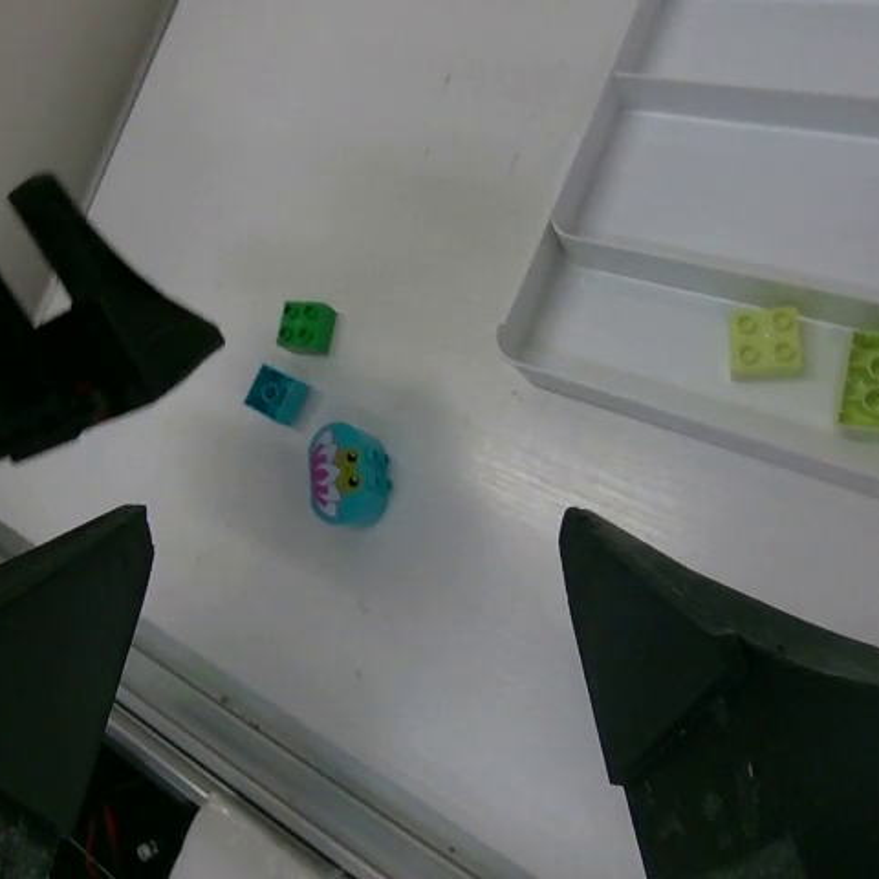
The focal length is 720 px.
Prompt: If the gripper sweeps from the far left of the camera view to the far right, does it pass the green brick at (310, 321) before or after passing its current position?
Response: before

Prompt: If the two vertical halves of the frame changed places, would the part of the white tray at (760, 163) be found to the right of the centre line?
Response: no

